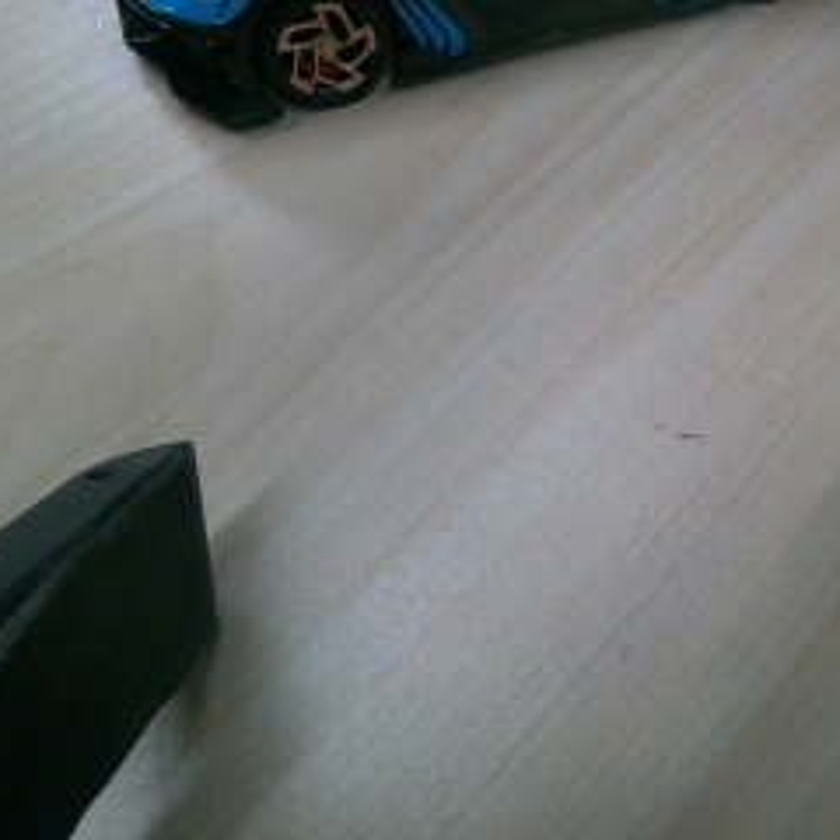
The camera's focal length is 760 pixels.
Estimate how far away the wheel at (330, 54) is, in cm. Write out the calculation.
Actual size ≈ 2.2 cm
Endpoints: (260, 54), (390, 54)
Size in pixels = 390 − 260 = 130 px
Depth = focal length × actual size / size in pixels = 760 × 2.2 / 130 = 12.9 cm
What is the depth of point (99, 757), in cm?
6.4
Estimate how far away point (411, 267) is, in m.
0.12
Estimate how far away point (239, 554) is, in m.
0.10
